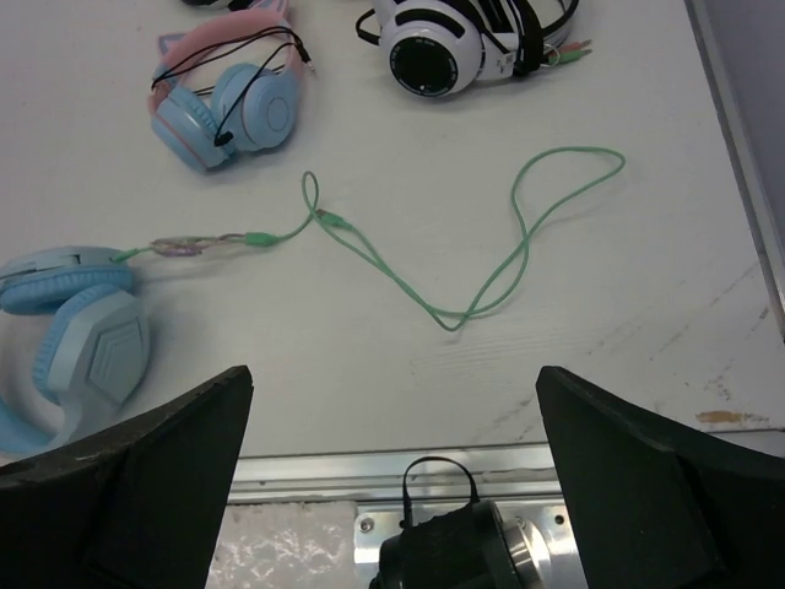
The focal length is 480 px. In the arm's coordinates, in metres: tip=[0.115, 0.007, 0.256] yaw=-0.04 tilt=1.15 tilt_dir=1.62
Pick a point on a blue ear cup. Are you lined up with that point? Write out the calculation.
Blue ear cup: at (184, 123)
Spot straight below the gripper: (464, 420)
Gap right in the image ≈ -0.245 m
Gap up in the image ≈ 0.276 m
Image right, in the arm's axes = (cos(yaw), sin(yaw)) = (cos(-0.04), sin(-0.04)) = (0.999, -0.040)
Image up, in the arm's axes = (-sin(yaw), cos(yaw)) = (0.040, 0.999)
Move = gap right * image right + gap up * image up = -0.245 * (0.999, -0.040) + 0.276 * (0.040, 0.999) = (-0.234, 0.286) m
New position = tip + move = (0.115, 0.007) + (-0.234, 0.286) = (-0.119, 0.293) m
Distance to move = sqrt((-0.234)^2 + 0.286^2) = 0.370 m
Lined up (within 0.02 m)? 0.370 >= 0.02, so no
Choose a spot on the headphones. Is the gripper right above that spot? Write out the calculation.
Headphones: at (93, 350)
Spot straight below the gripper: (464, 420)
Gap right in the image ≈ -0.294 m
Gap up in the image ≈ 0.057 m
Image right, in the arm's axes = (cos(yaw), sin(yaw)) = (cos(-0.04), sin(-0.04)) = (0.999, -0.040)
Image up, in the arm's axes = (-sin(yaw), cos(yaw)) = (0.040, 0.999)
Move = gap right * image right + gap up * image up = -0.294 * (0.999, -0.040) + 0.057 * (0.040, 0.999) = (-0.291, 0.069) m
New position = tip + move = (0.115, 0.007) + (-0.291, 0.069) = (-0.176, 0.076) m
Distance to move = sqrt((-0.291)^2 + 0.069^2) = 0.299 m
Lined up (within 0.02 m)? 0.299 >= 0.02, so no
